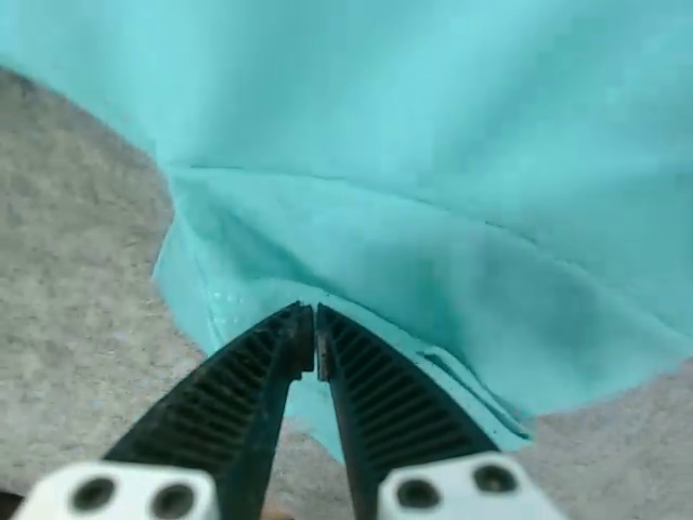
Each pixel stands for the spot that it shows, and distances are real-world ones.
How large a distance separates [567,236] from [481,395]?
56 millimetres

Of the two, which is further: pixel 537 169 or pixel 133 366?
pixel 133 366

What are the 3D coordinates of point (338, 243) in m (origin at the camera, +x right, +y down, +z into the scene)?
(-0.001, -0.003, 0.131)

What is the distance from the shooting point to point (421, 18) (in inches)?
4.07

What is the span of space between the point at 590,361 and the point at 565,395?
1.5cm

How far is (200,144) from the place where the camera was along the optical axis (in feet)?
0.396

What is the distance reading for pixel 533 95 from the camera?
110 mm

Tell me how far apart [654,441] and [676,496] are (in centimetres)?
3.5

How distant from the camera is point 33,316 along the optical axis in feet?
0.500

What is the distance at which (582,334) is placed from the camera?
0.453ft

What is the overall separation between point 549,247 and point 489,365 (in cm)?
4.1

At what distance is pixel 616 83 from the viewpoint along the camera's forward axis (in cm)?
10.7

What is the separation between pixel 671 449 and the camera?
16.4 centimetres

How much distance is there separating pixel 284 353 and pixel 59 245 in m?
0.076

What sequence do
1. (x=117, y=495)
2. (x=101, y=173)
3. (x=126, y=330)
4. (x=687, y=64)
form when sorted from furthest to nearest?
(x=126, y=330), (x=101, y=173), (x=687, y=64), (x=117, y=495)

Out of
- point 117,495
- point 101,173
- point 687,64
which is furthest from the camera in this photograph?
point 101,173

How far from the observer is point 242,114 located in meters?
0.117

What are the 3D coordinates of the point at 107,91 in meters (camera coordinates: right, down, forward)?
(-0.055, -0.038, 0.116)

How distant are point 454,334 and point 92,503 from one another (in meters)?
0.100

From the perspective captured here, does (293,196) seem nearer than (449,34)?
No

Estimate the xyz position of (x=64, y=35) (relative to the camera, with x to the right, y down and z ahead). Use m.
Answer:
(-0.061, -0.048, 0.109)

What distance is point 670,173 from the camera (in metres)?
0.116

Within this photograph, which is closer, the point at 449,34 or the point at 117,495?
the point at 117,495
